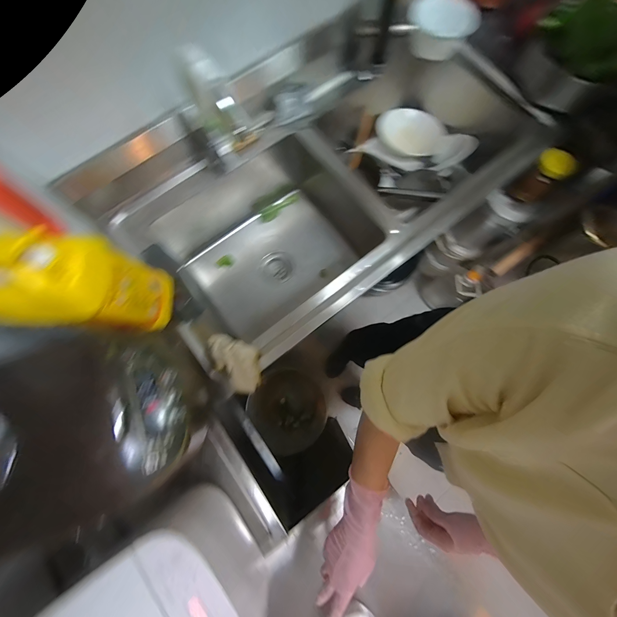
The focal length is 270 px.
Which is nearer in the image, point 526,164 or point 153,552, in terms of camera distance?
point 153,552

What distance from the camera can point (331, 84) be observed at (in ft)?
2.726

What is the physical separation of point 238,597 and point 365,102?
1.326 m

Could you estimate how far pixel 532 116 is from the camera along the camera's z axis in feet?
2.602

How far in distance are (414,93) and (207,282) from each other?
96.8 centimetres

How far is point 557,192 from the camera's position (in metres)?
0.892

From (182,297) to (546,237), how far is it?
1139 millimetres

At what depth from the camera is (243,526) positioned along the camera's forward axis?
514 mm

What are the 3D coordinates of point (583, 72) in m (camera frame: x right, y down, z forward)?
(0.667, -0.571, 0.653)

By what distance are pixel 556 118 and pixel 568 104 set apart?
0.043 meters

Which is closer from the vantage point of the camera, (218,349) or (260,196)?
(218,349)

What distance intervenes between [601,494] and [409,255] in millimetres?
573

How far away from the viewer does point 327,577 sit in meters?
0.436

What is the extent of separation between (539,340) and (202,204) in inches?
36.35

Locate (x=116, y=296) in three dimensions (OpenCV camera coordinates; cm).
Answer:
(-32.2, -2.1, 45.2)

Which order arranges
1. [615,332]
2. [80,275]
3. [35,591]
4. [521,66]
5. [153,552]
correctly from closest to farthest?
1. [615,332]
2. [153,552]
3. [80,275]
4. [35,591]
5. [521,66]

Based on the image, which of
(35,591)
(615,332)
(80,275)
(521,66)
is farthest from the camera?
(521,66)

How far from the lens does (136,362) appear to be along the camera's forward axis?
402mm

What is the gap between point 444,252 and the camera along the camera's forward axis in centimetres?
115.8

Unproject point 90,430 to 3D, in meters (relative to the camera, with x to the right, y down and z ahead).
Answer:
(-0.406, 0.226, 0.501)

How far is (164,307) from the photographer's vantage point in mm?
586

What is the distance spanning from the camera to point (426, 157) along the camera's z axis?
38.16 inches

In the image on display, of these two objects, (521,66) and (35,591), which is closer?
(35,591)
